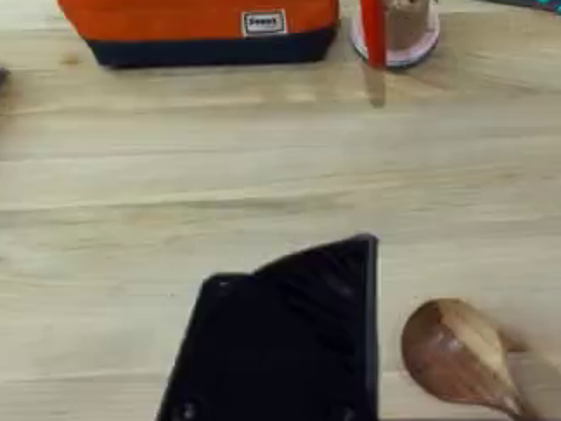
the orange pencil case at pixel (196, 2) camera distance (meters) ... 0.531
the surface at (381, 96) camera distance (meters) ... 0.554
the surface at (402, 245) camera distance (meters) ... 0.500
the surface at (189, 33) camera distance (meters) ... 0.554
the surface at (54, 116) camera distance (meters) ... 0.588
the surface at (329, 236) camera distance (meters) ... 0.511
